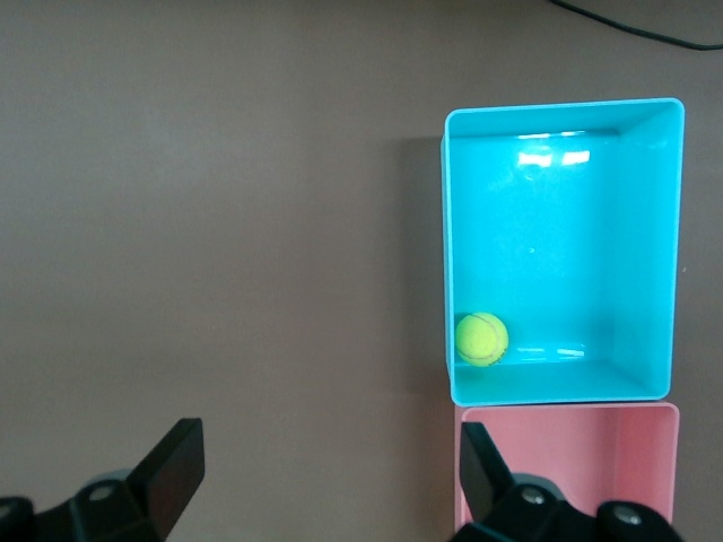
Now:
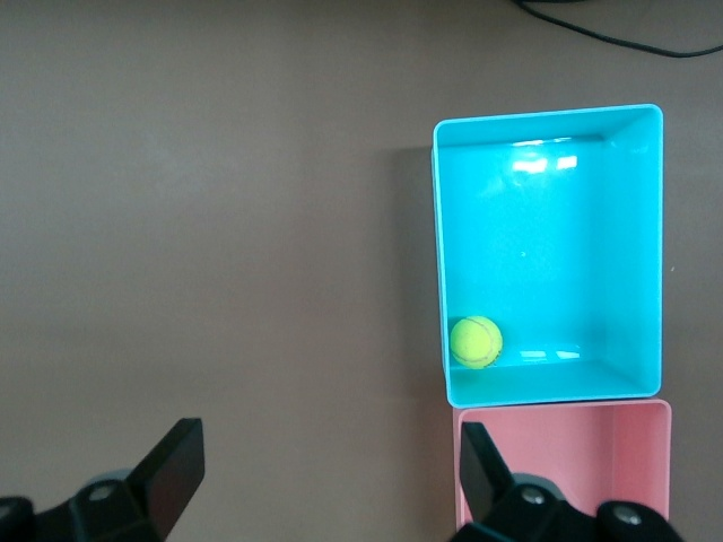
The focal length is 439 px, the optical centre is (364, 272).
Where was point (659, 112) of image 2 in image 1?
[680, 106]
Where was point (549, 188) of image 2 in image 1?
[561, 182]
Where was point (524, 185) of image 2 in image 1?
[535, 179]
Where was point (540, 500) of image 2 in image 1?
on the gripper
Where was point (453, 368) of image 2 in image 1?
[458, 365]
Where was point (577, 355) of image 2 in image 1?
[583, 354]
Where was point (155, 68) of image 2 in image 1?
[157, 48]
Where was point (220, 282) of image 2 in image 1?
[221, 272]
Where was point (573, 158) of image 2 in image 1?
[586, 153]
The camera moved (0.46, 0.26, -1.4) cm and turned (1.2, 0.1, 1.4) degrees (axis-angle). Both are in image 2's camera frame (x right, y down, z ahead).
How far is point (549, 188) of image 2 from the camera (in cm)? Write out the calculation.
Same point in image 1: (561, 182)
Lens distortion: small
With the camera's turn undone = (561, 182) rotated by (-1.2, -0.1, -1.4) degrees = (557, 187)
Parallax in x = 557 - 549 = 8 px, too small to triangulate
Estimated depth ≈ 56.2 cm
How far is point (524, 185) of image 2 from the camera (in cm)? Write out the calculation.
Same point in image 1: (535, 179)
Lens distortion: small
With the camera's turn undone = (535, 179) rotated by (-1.2, -0.1, -1.4) degrees = (531, 185)
Parallax in x = 531 - 524 = 7 px, too small to triangulate
Estimated depth ≈ 56.2 cm
